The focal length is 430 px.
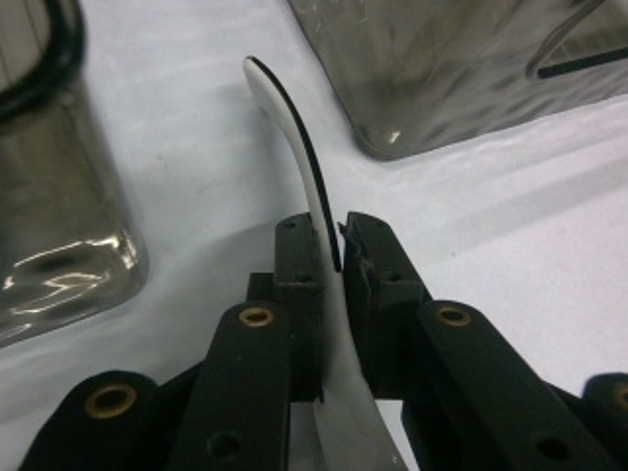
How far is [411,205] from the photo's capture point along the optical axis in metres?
0.133

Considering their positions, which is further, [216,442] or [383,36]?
[383,36]

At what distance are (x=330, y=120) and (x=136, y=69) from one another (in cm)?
6.2

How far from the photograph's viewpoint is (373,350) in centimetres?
7.9

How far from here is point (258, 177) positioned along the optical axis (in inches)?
4.89

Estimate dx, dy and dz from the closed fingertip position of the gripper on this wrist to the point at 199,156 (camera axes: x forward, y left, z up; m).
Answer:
(0.008, 0.036, 0.031)

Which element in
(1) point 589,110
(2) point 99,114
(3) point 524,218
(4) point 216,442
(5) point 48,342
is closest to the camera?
(4) point 216,442

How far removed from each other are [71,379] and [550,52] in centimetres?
14.0

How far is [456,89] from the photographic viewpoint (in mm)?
108

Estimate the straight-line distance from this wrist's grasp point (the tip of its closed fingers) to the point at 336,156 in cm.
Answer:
3.8

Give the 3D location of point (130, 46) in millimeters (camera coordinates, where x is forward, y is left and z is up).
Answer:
(131, 58, 60)

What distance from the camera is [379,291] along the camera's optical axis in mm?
77

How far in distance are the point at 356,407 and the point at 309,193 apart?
45 mm

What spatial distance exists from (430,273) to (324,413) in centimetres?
5.9

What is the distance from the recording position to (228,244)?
4.52 inches

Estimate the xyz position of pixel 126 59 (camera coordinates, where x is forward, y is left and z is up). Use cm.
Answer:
(12.8, 5.8, 5.4)

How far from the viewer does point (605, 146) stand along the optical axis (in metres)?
0.163

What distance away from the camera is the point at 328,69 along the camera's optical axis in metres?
0.138

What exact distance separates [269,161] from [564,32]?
80 mm

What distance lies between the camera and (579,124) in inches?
6.44

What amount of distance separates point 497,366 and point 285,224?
0.051 meters

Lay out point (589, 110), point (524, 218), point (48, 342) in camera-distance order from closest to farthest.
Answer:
point (48, 342), point (524, 218), point (589, 110)

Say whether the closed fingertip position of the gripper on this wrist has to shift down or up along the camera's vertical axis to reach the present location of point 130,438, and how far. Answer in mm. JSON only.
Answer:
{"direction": "down", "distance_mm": 17}

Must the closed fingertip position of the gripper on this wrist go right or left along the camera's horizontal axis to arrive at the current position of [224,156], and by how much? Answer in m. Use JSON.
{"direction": "left", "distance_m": 0.029}

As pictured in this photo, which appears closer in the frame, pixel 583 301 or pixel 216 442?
pixel 216 442

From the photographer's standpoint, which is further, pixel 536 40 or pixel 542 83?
pixel 542 83

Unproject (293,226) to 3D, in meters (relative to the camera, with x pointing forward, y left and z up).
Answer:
(0.095, 0.005, 0.002)
